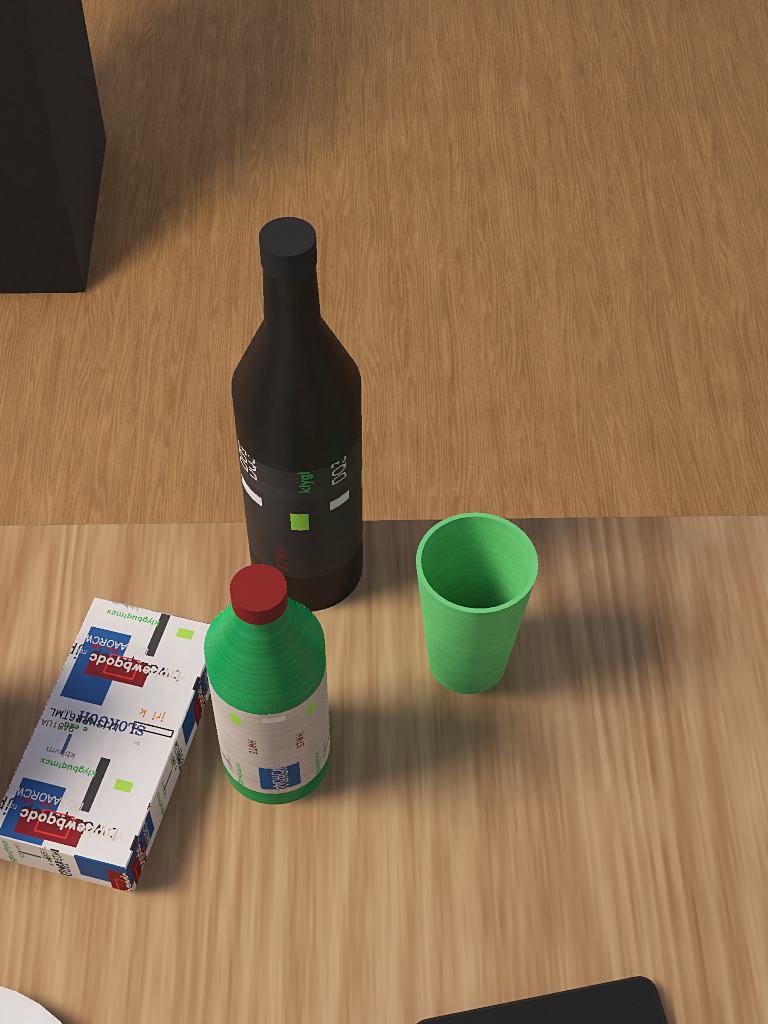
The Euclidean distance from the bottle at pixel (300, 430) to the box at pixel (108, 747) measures 0.23m.
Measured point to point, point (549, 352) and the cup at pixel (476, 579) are 1.13m apart.
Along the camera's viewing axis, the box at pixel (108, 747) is 0.90m out.
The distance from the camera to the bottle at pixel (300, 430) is 0.85m.
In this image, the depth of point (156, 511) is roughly 1.87m.
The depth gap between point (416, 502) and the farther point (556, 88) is 0.50m.
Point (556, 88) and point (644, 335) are 0.55m apart.
